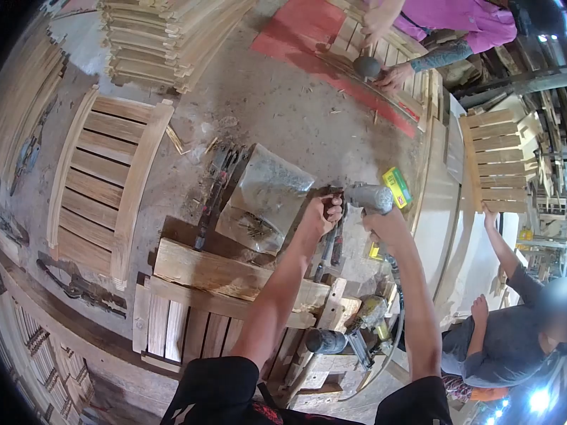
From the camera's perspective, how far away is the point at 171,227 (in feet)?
1.521

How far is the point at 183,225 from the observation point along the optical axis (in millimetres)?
468

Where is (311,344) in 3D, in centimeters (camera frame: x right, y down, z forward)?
(6.5, 33.6, 47.9)

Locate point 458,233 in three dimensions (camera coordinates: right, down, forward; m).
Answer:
(0.688, 0.082, 0.655)

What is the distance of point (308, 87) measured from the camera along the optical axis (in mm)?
541

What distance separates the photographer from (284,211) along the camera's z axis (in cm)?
51.4

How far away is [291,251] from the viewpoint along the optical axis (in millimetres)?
433

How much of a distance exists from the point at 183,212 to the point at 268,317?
0.302m

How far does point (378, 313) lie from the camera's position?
553mm

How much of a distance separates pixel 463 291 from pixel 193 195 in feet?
3.745

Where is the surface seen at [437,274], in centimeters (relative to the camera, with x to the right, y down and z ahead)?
(57.8, 23.6, 65.1)

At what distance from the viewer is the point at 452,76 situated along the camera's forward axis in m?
1.484

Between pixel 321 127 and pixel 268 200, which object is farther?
pixel 321 127

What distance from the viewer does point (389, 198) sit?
36.6cm

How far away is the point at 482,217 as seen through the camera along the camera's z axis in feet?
2.282

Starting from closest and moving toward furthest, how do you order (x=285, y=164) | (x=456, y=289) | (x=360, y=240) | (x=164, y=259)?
1. (x=164, y=259)
2. (x=285, y=164)
3. (x=360, y=240)
4. (x=456, y=289)

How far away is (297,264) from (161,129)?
1.354ft

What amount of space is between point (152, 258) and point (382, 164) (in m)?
0.691

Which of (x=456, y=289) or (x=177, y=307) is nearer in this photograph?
(x=177, y=307)

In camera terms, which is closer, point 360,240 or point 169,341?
point 169,341

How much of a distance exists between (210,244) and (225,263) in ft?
0.189

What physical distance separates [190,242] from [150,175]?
188mm

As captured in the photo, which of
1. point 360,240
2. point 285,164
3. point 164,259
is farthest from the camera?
point 360,240
